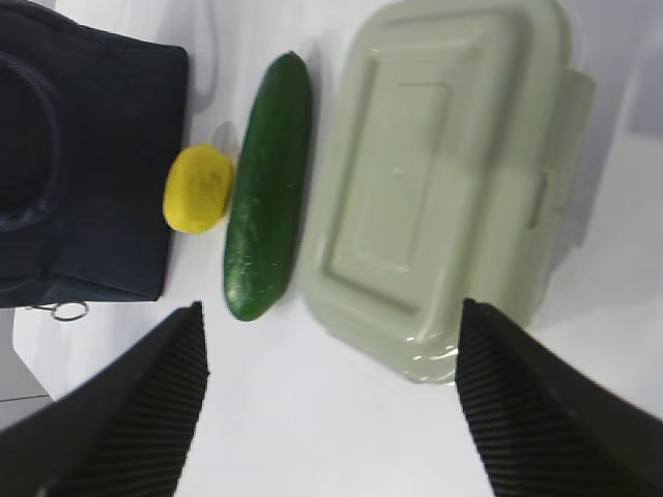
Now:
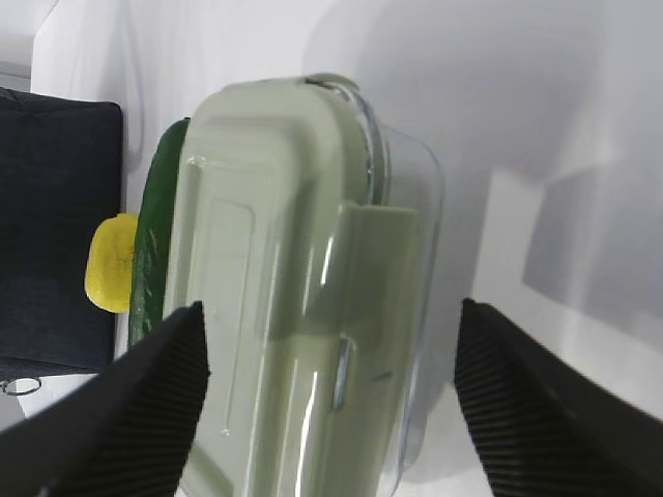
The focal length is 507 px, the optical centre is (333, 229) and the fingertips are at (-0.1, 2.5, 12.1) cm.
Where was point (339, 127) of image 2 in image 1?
[553, 8]
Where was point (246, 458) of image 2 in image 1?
[436, 277]
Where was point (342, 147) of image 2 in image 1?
[557, 23]
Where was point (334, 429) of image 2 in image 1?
[526, 243]
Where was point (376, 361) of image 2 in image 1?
[559, 197]
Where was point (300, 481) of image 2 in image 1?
[500, 278]
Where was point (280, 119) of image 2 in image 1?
[491, 8]
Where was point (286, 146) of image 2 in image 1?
[499, 26]
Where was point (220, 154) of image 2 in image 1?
[406, 47]
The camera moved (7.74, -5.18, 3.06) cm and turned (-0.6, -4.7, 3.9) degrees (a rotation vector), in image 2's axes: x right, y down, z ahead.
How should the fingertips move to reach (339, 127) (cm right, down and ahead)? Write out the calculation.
Match in image 1: (553, 8)
Lens distortion: small
Without the rotation = (553, 8) rotated by (0.6, 4.7, -3.9) degrees = (589, -24)
Shift in x = 589 - 339 = 250 px
Pixels from centre = 589 - 333 = 256 px
Depth = (focal length * move right - pixels from centre * move ahead) / shift = (507 * 7.74 - 256 * 3.06) / 250 = (3924.18 - 783.36) / 250 = 3140.82 / 250 = 12.6 cm
Right of the camera = (x - centre x) * depth / focal length = (339 - 333) * 12.6 / 507 = 0.1 cm
Down from the camera = (y - centre y) * depth / focal length = (127 - 229) * 12.6 / 507 = -2.5 cm
From the fingertips = (right, down, depth) - fingertips = (0.1, -2.5, 12.6) - (-0.1, 2.5, 12.1) = (0.2, -5.0, 0.5) cm
Between the fingers? no
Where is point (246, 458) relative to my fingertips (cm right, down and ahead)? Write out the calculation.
Match in image 1: (436, 277)
Lens distortion: small
Without the rotation = (436, 277) rotated by (0.6, 4.7, -3.9) degrees = (483, 264)
Shift in x = 483 - 246 = 237 px
Pixels from centre = 483 - 333 = 150 px
Depth = (focal length * move right - pixels from centre * move ahead) / shift = (507 * 7.74 - 150 * 3.06) / 237 = (3924.18 - 459) / 237 = 3465.18 / 237 = 14.6 cm
Right of the camera = (x - centre x) * depth / focal length = (246 - 333) * 14.6 / 507 = -2.5 cm
Down from the camera = (y - centre y) * depth / focal length = (458 - 229) * 14.6 / 507 = 6.6 cm
From the fingertips = (right, down, depth) - fingertips = (-2.5, 6.6, 14.6) - (-0.1, 2.5, 12.1) = (-2.4, 4.1, 2.5) cm
Between the fingers? no
